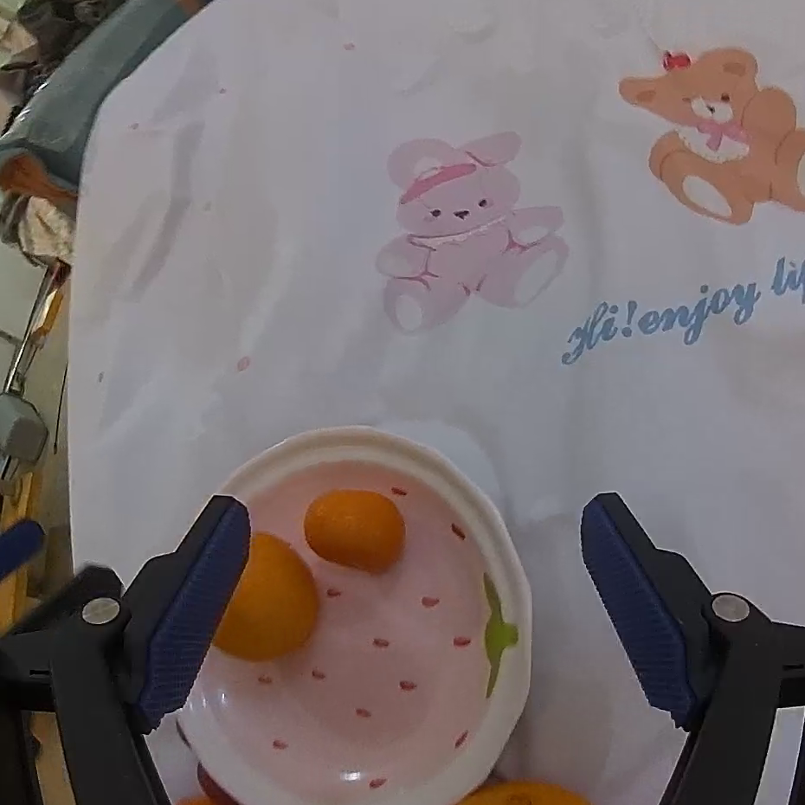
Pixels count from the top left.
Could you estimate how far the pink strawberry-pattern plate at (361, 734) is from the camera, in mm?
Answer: 201 mm from the camera.
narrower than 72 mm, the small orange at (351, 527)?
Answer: Yes.
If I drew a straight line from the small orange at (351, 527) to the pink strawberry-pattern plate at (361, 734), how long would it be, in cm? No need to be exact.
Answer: roughly 10 cm
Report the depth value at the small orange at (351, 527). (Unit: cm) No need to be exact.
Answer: Looks like 22 cm.
